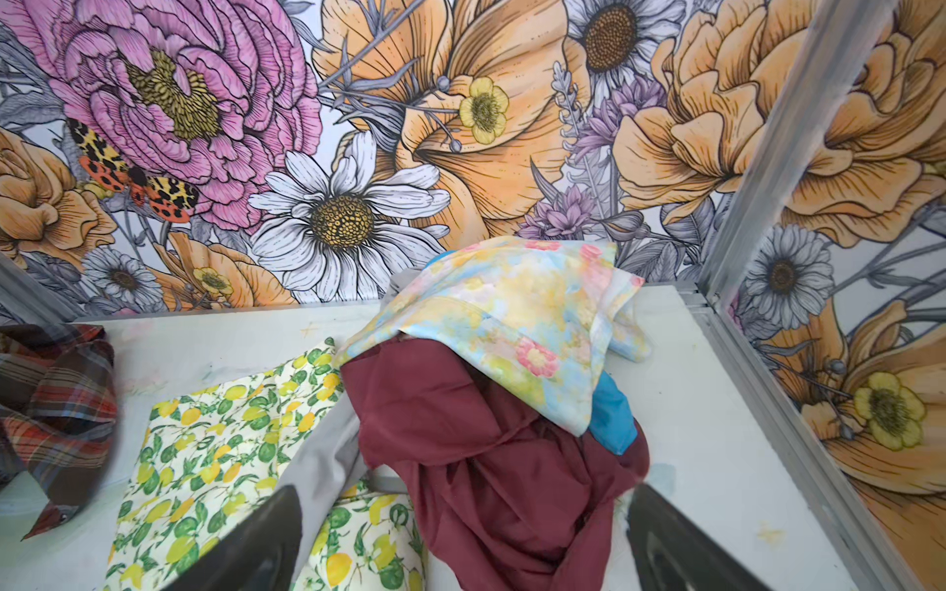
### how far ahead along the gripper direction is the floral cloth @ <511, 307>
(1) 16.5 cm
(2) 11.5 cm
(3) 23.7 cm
(3) 23.7 cm

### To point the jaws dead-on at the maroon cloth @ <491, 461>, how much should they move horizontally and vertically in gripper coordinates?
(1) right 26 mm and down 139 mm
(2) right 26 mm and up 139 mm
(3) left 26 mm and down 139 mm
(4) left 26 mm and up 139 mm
(1) right 26 mm and down 139 mm

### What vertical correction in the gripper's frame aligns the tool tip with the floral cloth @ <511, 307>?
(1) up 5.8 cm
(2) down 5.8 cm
(2) down 5.8 cm

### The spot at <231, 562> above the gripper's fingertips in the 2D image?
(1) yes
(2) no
(2) no

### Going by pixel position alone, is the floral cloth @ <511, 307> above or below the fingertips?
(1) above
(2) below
(1) above

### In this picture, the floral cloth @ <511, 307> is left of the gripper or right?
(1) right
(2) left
(1) right

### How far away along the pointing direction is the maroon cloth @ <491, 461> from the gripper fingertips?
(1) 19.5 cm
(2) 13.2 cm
(2) 13.2 cm

